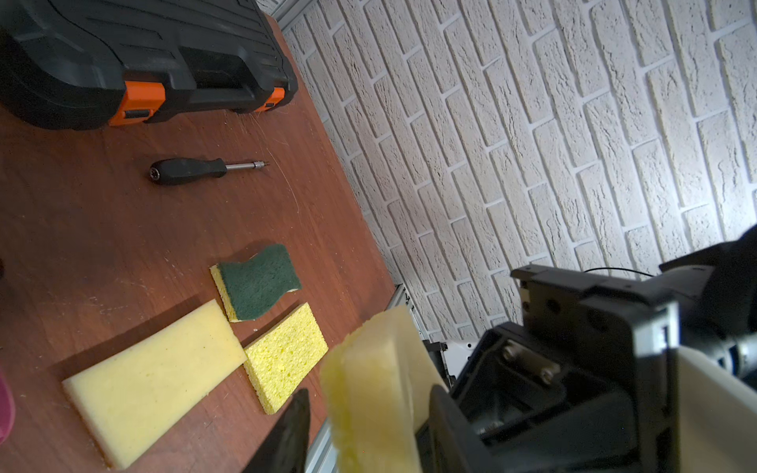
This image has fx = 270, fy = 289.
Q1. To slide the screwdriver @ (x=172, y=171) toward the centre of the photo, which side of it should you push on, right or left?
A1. left

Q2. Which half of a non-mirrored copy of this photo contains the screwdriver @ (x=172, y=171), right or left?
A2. left

